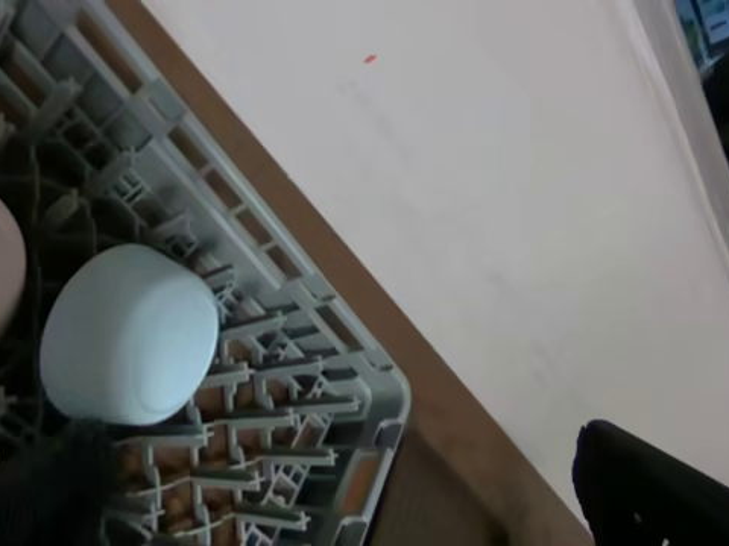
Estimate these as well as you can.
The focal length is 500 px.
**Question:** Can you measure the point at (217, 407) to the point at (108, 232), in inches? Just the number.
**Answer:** 6.7

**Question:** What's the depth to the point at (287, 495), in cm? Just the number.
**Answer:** 44.7

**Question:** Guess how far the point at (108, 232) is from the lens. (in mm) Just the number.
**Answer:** 375

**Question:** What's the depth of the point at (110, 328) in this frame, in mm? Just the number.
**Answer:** 280

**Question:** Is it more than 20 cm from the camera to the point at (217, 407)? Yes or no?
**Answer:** Yes

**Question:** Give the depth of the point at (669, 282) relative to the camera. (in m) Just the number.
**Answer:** 0.525

